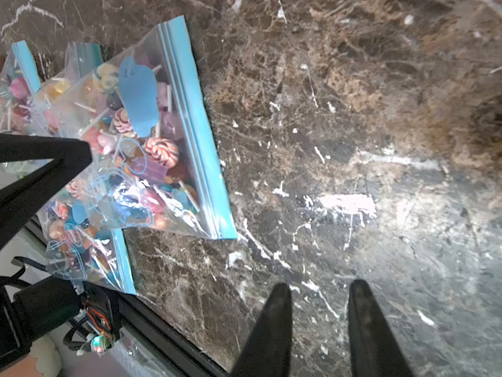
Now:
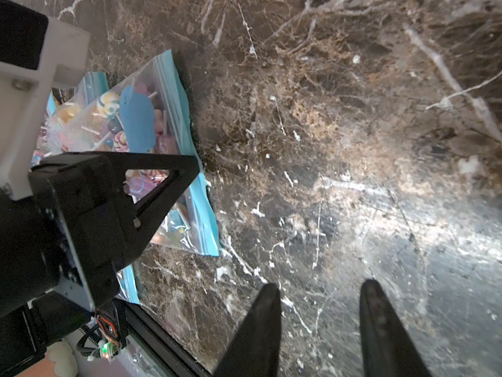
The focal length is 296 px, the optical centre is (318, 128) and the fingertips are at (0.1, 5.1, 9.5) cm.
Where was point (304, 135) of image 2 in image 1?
[341, 107]
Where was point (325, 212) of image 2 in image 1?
[362, 189]
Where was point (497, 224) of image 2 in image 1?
out of view
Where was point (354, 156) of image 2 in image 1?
[400, 127]
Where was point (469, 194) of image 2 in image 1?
out of view
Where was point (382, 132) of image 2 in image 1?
[436, 100]
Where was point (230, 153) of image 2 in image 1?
[250, 128]
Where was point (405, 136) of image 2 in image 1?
[464, 104]
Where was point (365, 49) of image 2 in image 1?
[420, 9]
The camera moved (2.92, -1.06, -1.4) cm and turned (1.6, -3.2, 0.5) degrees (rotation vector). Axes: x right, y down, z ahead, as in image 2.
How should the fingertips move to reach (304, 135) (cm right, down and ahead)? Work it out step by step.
Same point in image 1: (341, 107)
Lens distortion: small
Corrected for the turn = (341, 107) rotated by (-1.6, 3.2, -0.5) degrees = (358, 115)
Disparity in x = 358 - 304 = 54 px
Pixels from centre = 358 - 318 = 40 px
Depth = (focal length · move right - pixels from centre · move ahead) / disparity = (296 · 2.92 - 40 · (-1.4)) / 54 = (864.32 - (-56)) / 54 = 920.32 / 54 = 17.0 cm
Right of the camera = (x - centre x) · depth / focal length = (304 - 318) · 17.0 / 296 = -0.8 cm
Down from the camera = (y - centre y) · depth / focal length = (135 - 128) · 17.0 / 296 = 0.4 cm
Offset = (right, down, depth) - fingertips = (-0.8, 0.4, 17.0) - (0.1, 5.1, 9.5) = (-0.9, -4.7, 7.5) cm
Between the fingers? no
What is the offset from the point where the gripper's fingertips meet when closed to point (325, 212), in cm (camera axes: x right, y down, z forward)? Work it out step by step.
Same point in image 1: (362, 189)
Lens distortion: small
Corrected for the turn = (362, 189) rotated by (-1.6, 3.2, -0.5) degrees = (380, 198)
Disparity in x = 380 - 325 = 55 px
Pixels from centre = 380 - 318 = 62 px
Depth = (focal length · move right - pixels from centre · move ahead) / disparity = (296 · 2.92 - 62 · (-1.4)) / 55 = (864.32 - (-86.8)) / 55 = 951.12 / 55 = 17.3 cm
Right of the camera ≈ 0.4 cm
Down from the camera ≈ 4.6 cm
Offset = (right, down, depth) - fingertips = (0.4, 4.6, 17.3) - (0.1, 5.1, 9.5) = (0.3, -0.5, 7.8) cm
Between the fingers? no
